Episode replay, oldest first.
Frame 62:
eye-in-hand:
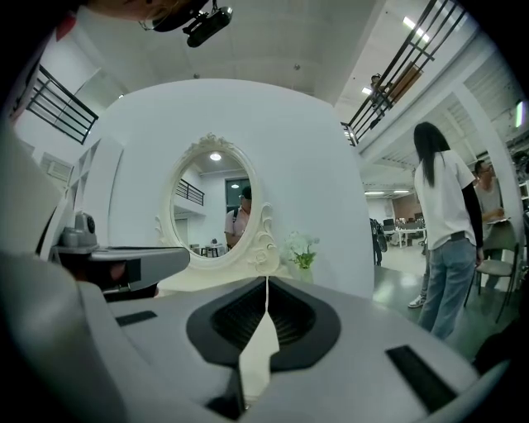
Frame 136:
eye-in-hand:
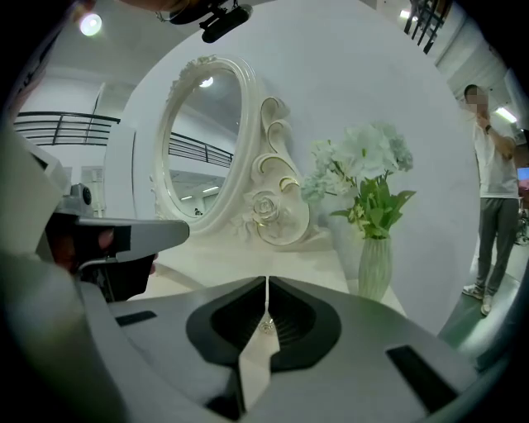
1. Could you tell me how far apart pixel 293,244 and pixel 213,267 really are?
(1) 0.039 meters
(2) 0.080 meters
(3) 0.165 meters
3
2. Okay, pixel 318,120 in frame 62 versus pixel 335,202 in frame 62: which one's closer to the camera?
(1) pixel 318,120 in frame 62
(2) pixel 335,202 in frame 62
2
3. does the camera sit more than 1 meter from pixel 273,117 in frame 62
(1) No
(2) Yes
1
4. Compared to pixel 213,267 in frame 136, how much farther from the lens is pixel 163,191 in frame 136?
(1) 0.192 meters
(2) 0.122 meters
1
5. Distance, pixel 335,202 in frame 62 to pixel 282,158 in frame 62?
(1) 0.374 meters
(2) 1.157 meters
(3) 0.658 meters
1
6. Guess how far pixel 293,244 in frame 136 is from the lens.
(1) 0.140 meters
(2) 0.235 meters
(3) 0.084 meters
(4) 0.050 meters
2
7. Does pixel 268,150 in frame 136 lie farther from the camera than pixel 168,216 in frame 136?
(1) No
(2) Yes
1
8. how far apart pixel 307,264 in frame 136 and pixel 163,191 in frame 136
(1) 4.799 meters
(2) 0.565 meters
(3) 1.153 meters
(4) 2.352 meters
2
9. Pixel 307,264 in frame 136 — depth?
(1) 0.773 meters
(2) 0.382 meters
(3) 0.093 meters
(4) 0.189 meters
4
